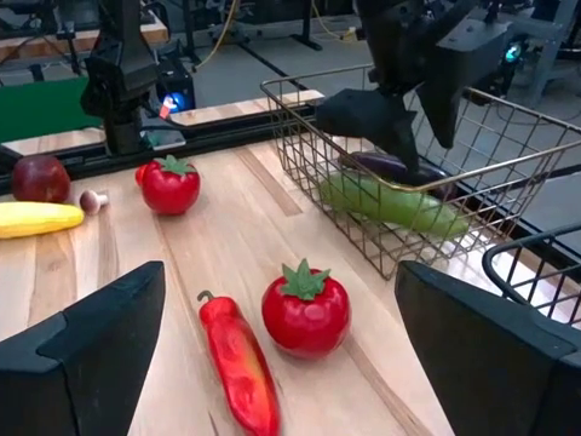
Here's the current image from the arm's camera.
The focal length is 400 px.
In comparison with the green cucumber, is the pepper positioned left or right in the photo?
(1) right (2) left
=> 2
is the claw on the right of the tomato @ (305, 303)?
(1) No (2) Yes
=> 1
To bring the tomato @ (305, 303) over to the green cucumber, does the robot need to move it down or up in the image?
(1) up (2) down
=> 1
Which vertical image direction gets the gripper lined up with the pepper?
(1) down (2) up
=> 1
